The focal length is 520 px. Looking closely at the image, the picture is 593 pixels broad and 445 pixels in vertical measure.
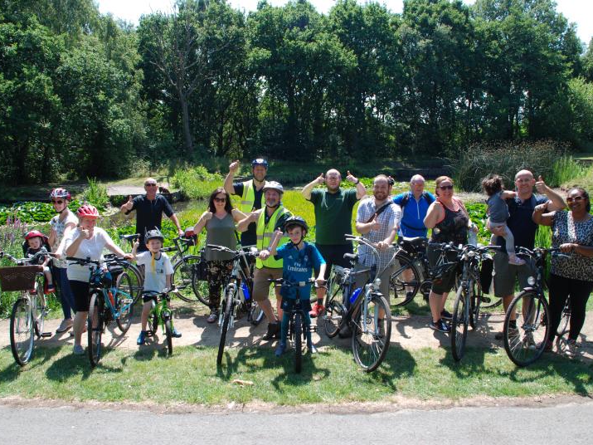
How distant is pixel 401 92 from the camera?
124 ft

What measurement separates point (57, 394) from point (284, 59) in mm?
32111

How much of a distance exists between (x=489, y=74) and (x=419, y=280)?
3697cm

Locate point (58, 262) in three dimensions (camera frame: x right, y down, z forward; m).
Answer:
(-2.89, 0.49, 6.45)

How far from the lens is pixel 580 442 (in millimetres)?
3967

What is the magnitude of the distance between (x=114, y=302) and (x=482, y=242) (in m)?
6.36

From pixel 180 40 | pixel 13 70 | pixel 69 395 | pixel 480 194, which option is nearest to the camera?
pixel 69 395

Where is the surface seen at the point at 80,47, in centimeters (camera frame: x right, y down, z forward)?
(-1139, -923, 2801)

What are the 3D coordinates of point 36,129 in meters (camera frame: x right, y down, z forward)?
(-11.12, -3.99, 22.69)

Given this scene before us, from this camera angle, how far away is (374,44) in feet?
120

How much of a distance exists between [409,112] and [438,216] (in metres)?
34.7

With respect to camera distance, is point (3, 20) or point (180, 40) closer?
point (3, 20)

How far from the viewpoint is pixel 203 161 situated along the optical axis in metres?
32.1

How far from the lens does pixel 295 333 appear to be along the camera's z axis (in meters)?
5.17

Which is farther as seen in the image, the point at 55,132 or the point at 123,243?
the point at 55,132

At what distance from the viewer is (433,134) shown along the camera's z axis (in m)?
39.0

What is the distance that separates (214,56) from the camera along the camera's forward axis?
35114 mm

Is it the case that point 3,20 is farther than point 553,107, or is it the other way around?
point 553,107

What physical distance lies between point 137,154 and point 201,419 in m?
29.1

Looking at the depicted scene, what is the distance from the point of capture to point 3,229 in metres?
9.86

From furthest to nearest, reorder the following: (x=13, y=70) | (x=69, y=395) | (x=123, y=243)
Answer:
(x=13, y=70)
(x=123, y=243)
(x=69, y=395)

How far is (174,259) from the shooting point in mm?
8182

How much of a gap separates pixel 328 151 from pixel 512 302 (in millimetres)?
33708
